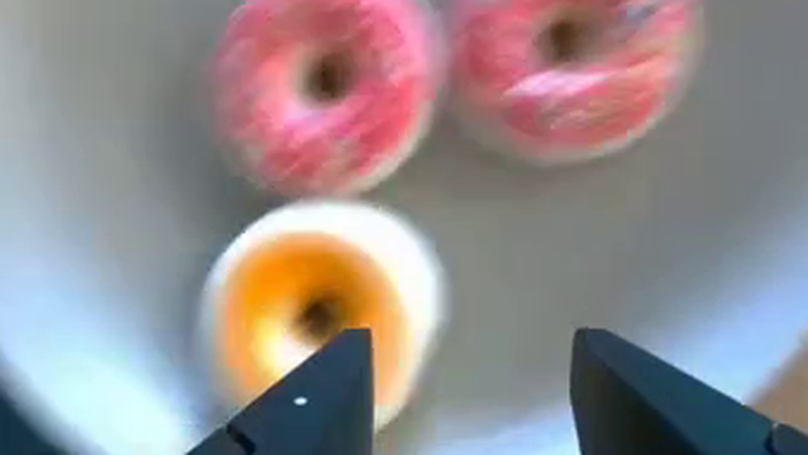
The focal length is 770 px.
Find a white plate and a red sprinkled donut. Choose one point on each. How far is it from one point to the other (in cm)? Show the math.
White plate: at (687, 244), depth ≈ 16.0 cm
Red sprinkled donut: at (327, 77), depth ≈ 16.6 cm
Offset in the image plane ≈ 8.3 cm
Depth offset = 16.6 − 16.0 = 0.6 cm
Straight-line distance = √(offset in the image plane² + depth offset²) = √(8.3² + 0.6²) = 8.3 cm
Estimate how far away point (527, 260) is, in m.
0.17
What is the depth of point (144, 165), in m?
0.18
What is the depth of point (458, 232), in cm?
17.2
